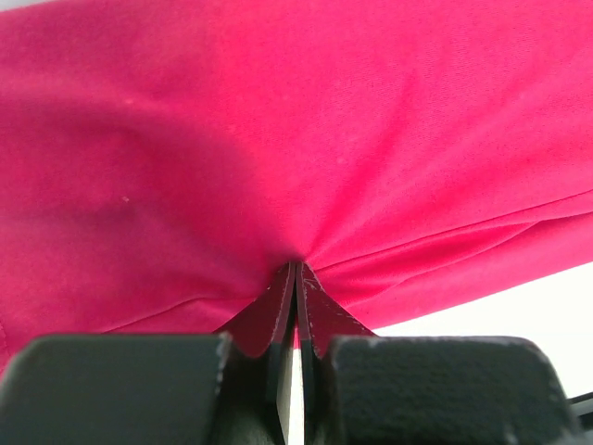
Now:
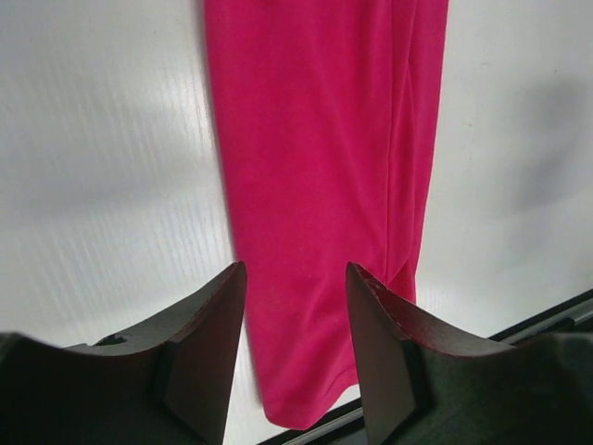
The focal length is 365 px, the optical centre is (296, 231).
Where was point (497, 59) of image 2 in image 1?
out of view
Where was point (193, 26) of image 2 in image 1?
out of view
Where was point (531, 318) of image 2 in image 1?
out of view
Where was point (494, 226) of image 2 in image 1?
out of view
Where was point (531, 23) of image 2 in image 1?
out of view
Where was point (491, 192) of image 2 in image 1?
out of view
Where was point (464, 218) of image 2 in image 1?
out of view
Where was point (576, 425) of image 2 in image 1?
on the gripper
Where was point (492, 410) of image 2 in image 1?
on the gripper
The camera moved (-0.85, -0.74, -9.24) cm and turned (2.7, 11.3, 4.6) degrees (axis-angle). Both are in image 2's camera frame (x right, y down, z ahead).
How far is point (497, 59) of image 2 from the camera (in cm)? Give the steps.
In image 1: out of view, so can't triangulate
Depth by eye ≈ 25.1 cm
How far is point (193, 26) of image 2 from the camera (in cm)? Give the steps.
In image 1: out of view, so can't triangulate
Depth by eye ≈ 17.1 cm
